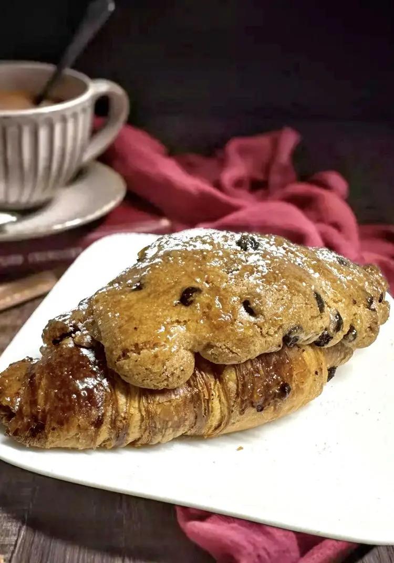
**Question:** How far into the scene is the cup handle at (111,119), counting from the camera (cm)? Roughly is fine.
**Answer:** 52 centimetres.

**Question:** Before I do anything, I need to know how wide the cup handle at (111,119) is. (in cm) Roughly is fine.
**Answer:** 2 centimetres.

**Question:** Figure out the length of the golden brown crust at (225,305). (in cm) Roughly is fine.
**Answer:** 13 centimetres.

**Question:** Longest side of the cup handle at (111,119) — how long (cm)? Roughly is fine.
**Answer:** 5 centimetres.

